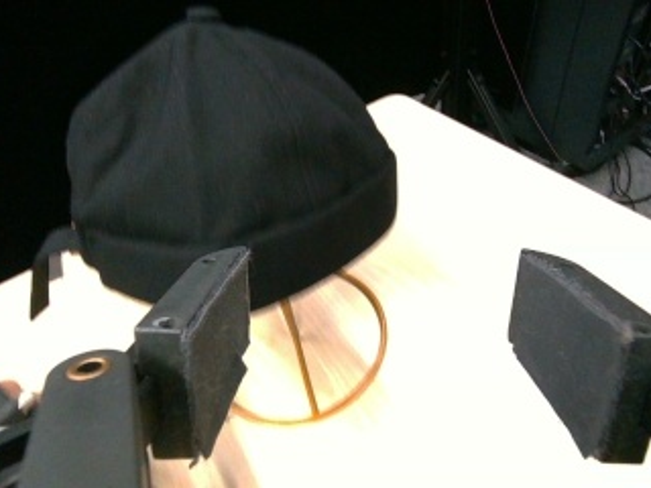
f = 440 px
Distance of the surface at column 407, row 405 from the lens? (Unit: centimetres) 33.3 cm
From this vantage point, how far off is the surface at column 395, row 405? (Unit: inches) 13.2 in
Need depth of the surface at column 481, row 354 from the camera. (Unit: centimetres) 34.9 cm
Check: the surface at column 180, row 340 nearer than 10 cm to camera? yes
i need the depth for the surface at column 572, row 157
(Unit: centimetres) 136.6 cm
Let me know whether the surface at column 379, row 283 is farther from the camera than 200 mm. yes
